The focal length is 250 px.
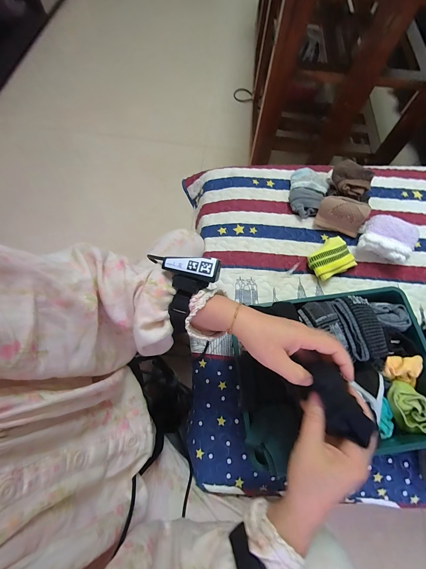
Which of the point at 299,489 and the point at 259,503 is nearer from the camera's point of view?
the point at 299,489

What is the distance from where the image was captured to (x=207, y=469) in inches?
16.64

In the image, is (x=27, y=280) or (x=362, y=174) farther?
(x=362, y=174)

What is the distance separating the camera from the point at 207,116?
1546 mm

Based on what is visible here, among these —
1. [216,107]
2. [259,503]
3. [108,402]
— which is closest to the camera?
[259,503]

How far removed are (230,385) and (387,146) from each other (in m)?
1.065

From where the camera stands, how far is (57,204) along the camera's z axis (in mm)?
1792

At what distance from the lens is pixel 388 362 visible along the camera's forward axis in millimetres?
400

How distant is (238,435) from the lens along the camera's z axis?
0.427 metres

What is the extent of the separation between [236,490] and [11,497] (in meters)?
0.335

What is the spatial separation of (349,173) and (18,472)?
70.1cm

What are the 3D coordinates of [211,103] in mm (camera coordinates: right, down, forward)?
(-10, -1084, 1498)

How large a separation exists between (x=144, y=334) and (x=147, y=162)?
138.0 centimetres

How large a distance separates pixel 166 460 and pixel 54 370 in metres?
0.327

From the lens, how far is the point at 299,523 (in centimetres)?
24.2

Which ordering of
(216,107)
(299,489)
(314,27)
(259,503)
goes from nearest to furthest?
(299,489) < (259,503) < (314,27) < (216,107)

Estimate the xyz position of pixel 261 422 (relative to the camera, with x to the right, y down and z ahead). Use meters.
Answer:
(0.068, 0.192, 0.347)

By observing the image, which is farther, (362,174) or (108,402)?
(362,174)

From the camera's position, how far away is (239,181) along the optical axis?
637 millimetres

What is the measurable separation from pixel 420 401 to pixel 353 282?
0.767 feet

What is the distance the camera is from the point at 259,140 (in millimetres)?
1020

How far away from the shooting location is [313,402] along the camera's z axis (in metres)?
0.284

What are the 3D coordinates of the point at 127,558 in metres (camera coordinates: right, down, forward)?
(-0.080, 0.259, 0.235)
